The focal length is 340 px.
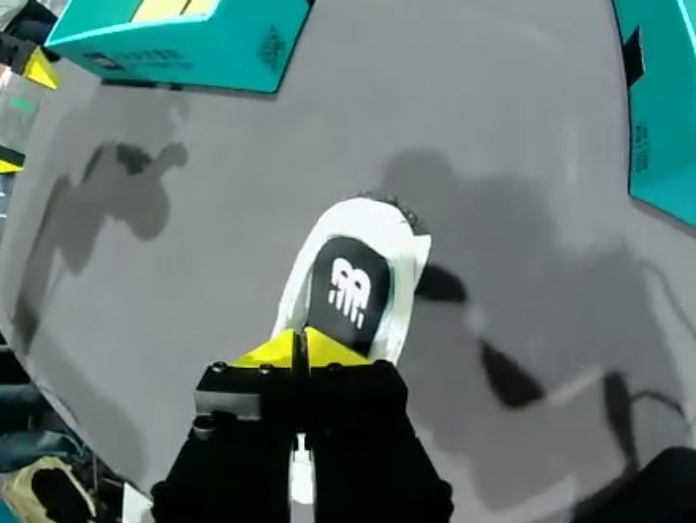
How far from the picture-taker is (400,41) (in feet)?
0.980

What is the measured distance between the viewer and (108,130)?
0.389 m

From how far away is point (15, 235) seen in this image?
45.9 centimetres

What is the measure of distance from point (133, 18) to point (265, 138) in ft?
1.340

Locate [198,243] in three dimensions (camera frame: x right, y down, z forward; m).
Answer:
(-0.163, -0.017, 0.345)

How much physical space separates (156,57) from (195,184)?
0.160 metres

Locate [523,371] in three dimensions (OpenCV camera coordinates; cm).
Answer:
(16.7, 10.8, 27.5)

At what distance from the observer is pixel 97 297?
0.381 metres

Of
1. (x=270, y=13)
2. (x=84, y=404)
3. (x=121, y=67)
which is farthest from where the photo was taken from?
(x=84, y=404)

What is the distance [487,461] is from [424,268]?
0.216m

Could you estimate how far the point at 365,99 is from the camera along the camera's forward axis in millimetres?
307

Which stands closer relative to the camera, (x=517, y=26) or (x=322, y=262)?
(x=322, y=262)

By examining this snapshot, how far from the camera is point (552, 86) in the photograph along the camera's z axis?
0.265 meters

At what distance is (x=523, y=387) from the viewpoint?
27.5 centimetres

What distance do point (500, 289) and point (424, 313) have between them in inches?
2.86

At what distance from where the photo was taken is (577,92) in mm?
259

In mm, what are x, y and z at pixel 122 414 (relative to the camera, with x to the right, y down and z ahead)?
(-307, 237, 369)

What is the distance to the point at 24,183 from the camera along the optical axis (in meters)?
0.456

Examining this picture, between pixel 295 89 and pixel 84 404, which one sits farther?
pixel 84 404

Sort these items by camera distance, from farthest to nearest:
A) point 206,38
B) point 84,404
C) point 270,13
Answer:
point 84,404, point 270,13, point 206,38

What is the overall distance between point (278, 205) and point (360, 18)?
0.769 ft

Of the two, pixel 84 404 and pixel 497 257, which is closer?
pixel 497 257

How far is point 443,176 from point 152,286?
0.346 metres
